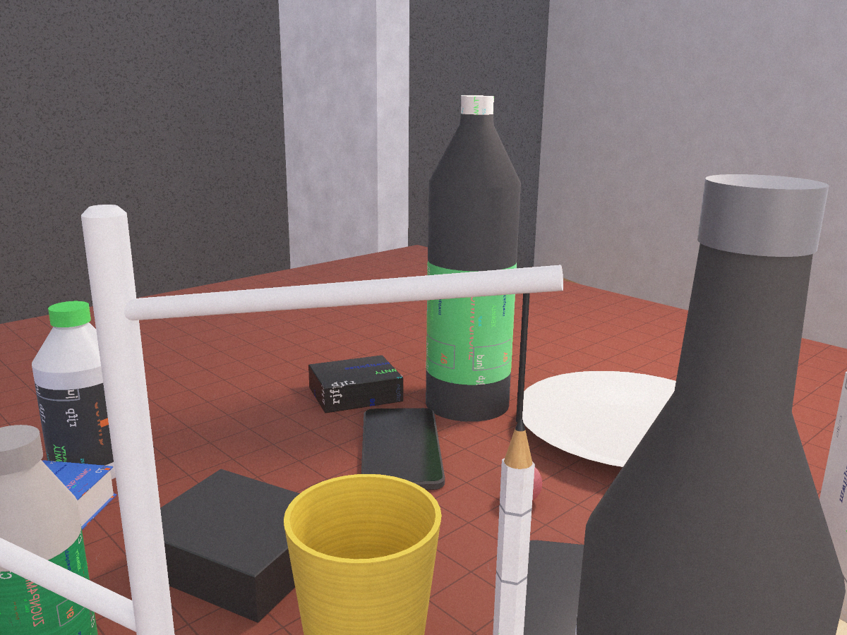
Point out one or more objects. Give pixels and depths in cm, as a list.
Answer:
- phone (403, 446): 66.6 cm

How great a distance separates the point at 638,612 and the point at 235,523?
354mm

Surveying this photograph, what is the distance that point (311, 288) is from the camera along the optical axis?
0.615 ft

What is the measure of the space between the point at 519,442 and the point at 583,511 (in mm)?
430

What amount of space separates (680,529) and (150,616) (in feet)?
0.540

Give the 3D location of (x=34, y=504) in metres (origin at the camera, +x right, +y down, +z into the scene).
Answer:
(-0.197, 0.095, 0.372)

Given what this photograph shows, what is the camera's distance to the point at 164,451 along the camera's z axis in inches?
26.29

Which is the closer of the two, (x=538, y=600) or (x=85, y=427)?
(x=538, y=600)

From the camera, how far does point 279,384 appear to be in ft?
2.678

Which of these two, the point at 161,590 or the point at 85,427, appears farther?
the point at 85,427

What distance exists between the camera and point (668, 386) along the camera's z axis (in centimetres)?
77.7

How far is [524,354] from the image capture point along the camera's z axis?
179 millimetres

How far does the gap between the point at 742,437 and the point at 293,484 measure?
474 mm

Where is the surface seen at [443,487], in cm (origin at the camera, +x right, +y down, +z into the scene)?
(1.7, 14.3, 61.5)

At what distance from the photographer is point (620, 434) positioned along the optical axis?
702 mm

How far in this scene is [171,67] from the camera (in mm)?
3309

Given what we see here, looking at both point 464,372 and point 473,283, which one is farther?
point 464,372

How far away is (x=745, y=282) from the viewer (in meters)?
0.191
